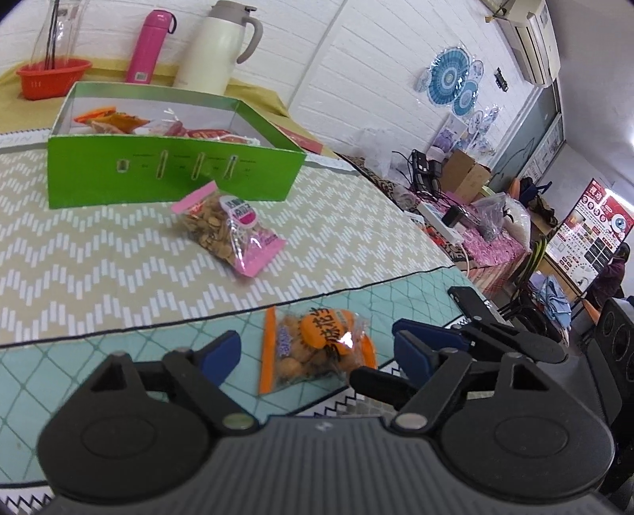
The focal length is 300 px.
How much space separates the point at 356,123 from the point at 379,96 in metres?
0.141

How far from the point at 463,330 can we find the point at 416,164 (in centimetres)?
105.5

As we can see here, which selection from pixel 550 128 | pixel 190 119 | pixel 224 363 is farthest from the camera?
pixel 550 128

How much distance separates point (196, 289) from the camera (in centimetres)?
20.1

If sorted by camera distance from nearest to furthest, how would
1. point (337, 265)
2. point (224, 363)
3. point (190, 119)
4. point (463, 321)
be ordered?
1. point (224, 363)
2. point (337, 265)
3. point (463, 321)
4. point (190, 119)

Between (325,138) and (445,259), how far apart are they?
2.324ft

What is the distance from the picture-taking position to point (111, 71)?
43.2 centimetres

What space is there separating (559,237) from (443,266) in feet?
7.996

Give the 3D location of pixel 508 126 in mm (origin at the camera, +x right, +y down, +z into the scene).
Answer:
(1345, -1005, 1699)

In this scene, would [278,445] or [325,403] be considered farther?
[325,403]

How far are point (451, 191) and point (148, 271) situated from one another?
60.25 inches

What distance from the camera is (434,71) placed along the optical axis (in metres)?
0.997

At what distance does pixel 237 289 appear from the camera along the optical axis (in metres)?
0.222

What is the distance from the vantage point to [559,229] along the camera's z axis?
6.556 feet

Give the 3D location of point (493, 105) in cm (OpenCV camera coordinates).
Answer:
(101.9, -96.6, 140.4)

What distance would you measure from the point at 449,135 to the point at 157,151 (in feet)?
5.035

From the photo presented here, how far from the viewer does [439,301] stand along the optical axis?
1.182 feet

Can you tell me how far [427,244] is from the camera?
1.606 feet

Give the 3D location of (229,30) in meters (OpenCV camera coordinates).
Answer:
(-0.209, -0.501, 0.462)

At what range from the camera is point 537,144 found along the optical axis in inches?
87.98

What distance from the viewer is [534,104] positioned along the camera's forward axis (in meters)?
1.651

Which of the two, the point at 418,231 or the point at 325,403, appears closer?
the point at 325,403

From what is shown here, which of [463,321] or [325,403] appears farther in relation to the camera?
[463,321]
